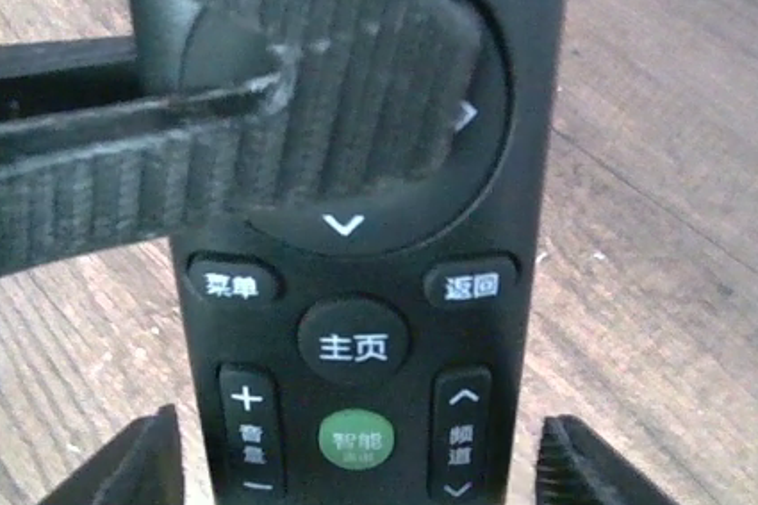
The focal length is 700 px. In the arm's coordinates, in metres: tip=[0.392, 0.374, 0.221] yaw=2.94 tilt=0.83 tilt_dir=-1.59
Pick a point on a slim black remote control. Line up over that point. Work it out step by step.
Slim black remote control: pixel (357, 327)
Spot straight below the gripper: (388, 458)
Offset right in the picture ~ 0.001 m
Offset up in the picture ~ 0.014 m
Picture right, in the arm's axes = (cos(yaw), sin(yaw)) = (cos(2.94), sin(2.94)) = (-0.980, 0.200)
Picture up, in the arm's axes = (-sin(yaw), cos(yaw)) = (-0.200, -0.980)
Move = offset right * picture right + offset up * picture up = 0.001 * (-0.980, 0.200) + 0.014 * (-0.200, -0.980) = (-0.004, -0.014) m
Goal = tip + move = (0.392, 0.374) + (-0.004, -0.014) = (0.388, 0.360) m
Length of the move = sqrt((-0.004)**2 + (-0.014)**2) = 0.015 m
Lined up before the move (within 0.02 m)? 0.015 < 0.02, so yes
